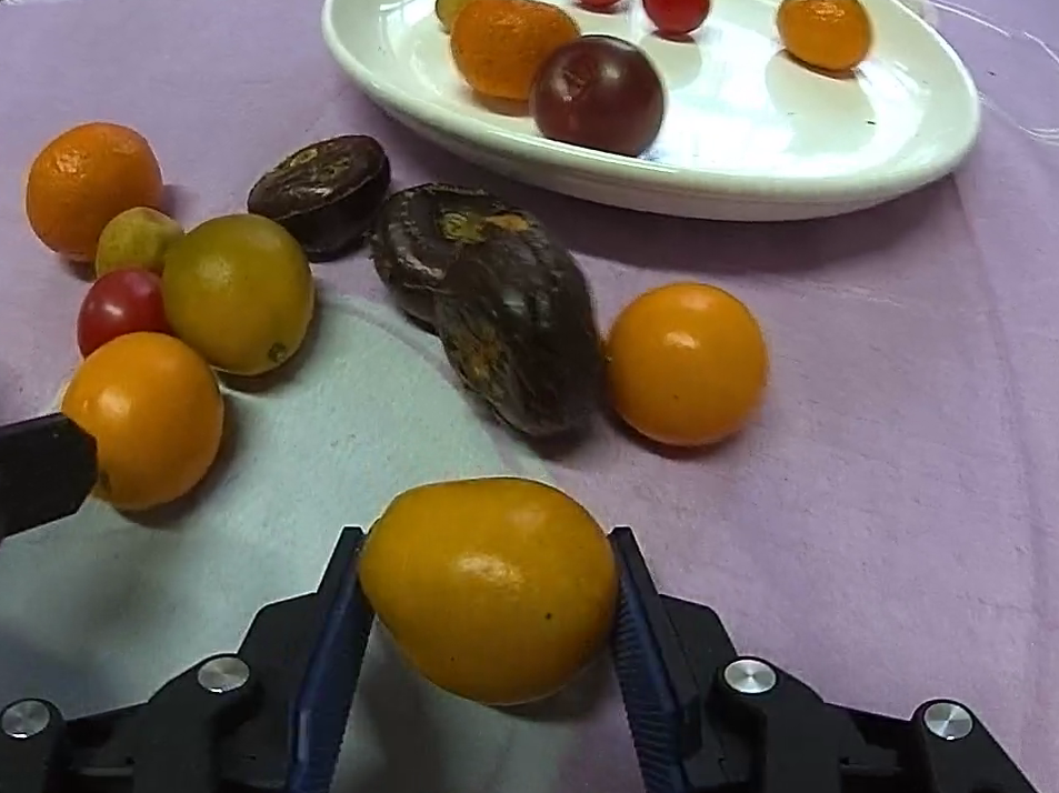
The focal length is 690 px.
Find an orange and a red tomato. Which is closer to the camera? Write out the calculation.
Orange: pixel (686, 351), depth ≈ 13.1 cm
Red tomato: pixel (125, 301), depth ≈ 15.3 cm
Depths: 13.1 < 15.3
Closer to the camera: orange
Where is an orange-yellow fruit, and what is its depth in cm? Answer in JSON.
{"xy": [142, 395], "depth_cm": 12.6}
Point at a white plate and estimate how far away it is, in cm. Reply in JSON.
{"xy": [760, 136], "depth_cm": 21.5}
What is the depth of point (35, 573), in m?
0.131
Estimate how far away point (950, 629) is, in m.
0.116
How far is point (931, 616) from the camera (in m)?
0.118
